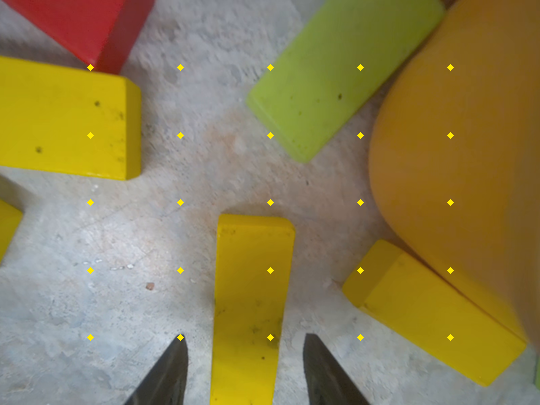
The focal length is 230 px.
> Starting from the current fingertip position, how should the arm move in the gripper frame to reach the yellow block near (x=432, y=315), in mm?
It needs 83 millimeters right, 4 millimeters up and 10 millimeters forward.
